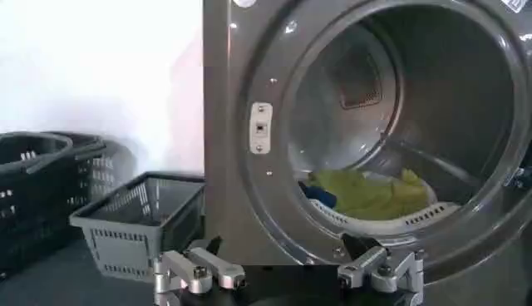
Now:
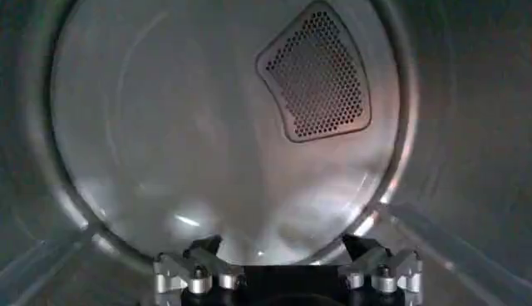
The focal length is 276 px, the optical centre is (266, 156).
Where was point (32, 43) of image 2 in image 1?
hidden
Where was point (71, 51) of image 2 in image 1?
hidden
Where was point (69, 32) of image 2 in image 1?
hidden
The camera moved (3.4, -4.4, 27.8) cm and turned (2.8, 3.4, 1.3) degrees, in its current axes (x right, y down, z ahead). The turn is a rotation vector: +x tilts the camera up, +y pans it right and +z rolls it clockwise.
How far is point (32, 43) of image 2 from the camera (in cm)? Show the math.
Same point in image 1: hidden, so can't triangulate
Estimated depth ≈ 37.3 cm
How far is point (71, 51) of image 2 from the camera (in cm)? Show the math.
Same point in image 1: hidden, so can't triangulate
Estimated depth ≈ 40.5 cm
